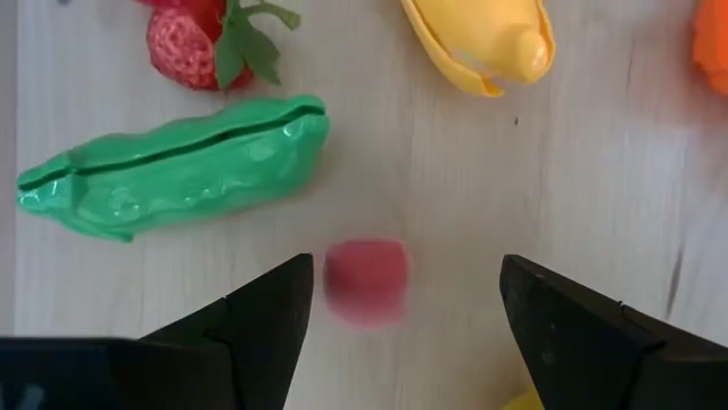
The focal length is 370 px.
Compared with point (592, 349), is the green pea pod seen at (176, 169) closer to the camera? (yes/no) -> no
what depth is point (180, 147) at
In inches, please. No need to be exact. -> 4 inches or so.
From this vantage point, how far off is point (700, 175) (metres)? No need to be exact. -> About 0.13 metres.
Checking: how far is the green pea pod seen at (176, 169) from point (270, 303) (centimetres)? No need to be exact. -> 5 centimetres or so.
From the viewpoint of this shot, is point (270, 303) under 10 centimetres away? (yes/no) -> yes
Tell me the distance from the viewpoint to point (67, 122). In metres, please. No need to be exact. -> It's about 0.12 metres away.
